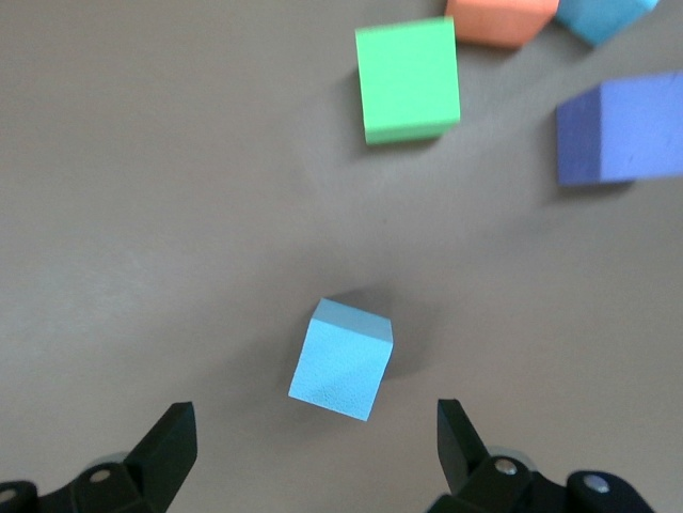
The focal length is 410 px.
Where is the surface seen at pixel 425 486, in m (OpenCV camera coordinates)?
(0.070, 0.197, 0.354)

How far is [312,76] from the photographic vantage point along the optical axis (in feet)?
1.038

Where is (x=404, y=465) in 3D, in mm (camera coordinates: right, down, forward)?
(52, 178, 353)

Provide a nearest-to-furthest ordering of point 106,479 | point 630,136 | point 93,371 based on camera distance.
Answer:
1. point 106,479
2. point 630,136
3. point 93,371

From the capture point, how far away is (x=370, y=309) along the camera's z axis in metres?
0.337

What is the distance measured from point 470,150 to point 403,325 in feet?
0.483

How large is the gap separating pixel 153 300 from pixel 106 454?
0.152 metres

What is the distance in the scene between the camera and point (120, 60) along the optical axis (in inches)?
12.70

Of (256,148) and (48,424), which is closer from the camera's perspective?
(256,148)

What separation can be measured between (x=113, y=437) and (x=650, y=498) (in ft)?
1.523

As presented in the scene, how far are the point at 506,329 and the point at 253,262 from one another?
212mm

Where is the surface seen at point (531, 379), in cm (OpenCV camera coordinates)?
(15.4, 10.0, 33.6)

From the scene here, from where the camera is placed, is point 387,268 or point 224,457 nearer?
point 387,268

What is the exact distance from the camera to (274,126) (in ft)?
1.058

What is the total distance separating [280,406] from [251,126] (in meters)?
0.233

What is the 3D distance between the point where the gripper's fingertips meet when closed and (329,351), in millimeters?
113

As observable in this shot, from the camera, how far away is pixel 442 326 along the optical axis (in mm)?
335

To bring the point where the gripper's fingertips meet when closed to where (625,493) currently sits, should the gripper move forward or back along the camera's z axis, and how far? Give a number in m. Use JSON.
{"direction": "back", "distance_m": 0.071}

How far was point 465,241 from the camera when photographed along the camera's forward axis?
0.325m

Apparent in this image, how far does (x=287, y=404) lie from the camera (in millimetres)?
352

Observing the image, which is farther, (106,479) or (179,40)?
(179,40)

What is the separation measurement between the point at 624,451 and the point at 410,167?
295mm

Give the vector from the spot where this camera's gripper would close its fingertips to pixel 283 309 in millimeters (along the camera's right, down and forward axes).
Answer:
(-39, -18, 177)

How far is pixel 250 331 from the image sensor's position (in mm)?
345

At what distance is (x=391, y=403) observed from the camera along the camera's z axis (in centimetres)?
34.6

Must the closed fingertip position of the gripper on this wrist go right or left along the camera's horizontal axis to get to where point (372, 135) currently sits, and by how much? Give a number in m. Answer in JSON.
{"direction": "right", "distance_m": 0.030}

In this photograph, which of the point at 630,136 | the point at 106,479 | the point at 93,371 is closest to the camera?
the point at 106,479
